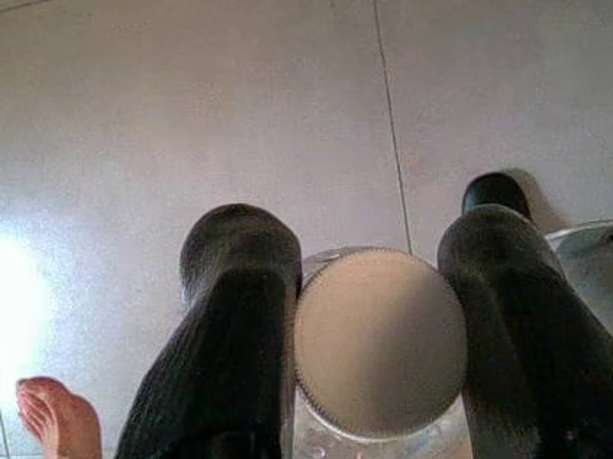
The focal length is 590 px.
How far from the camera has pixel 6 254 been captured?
0.77m

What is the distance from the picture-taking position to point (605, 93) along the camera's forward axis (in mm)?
581

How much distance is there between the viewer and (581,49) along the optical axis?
1.905 ft

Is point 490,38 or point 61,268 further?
point 61,268

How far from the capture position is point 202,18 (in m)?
0.67

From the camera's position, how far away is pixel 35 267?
0.76m

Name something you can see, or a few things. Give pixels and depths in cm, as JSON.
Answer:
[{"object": "pale lid", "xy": [377, 340], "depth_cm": 8.2}]

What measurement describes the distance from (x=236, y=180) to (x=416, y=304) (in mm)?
607

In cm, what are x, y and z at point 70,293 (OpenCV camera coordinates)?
(-29.7, 8.0, 75.5)

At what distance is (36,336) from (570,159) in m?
0.68

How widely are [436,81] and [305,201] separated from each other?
0.639 feet

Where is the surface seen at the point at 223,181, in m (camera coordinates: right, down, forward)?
(-0.095, -0.056, 0.684)

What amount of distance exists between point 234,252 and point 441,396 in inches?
1.39

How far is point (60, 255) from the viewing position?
2.460ft

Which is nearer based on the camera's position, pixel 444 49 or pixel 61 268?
pixel 444 49

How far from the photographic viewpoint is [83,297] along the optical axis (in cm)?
75.1

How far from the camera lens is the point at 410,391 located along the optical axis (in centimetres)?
8.1

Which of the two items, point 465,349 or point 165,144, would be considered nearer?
point 465,349
